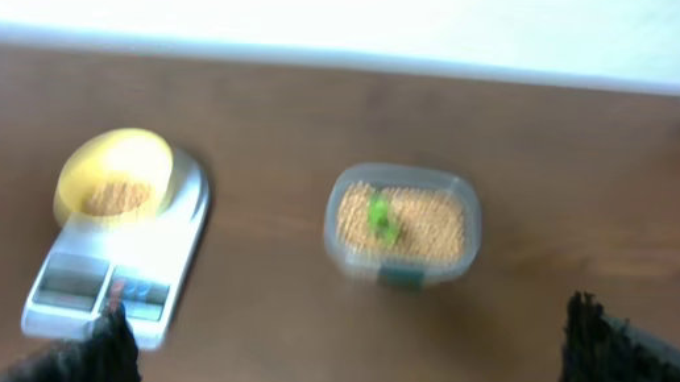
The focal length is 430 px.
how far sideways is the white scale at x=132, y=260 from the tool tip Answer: Taken left-right from the claw, the white scale at x=132, y=260 is located 23.2 centimetres to the left.
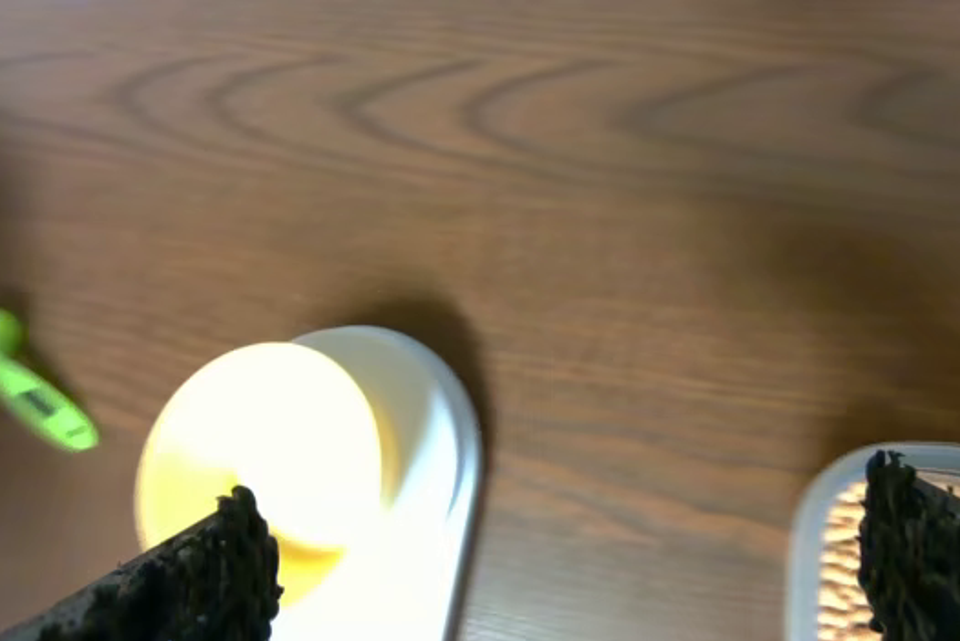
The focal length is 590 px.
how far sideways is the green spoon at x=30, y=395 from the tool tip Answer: Taken left-right from the claw, the green spoon at x=30, y=395 is located 34.0 centimetres to the left.
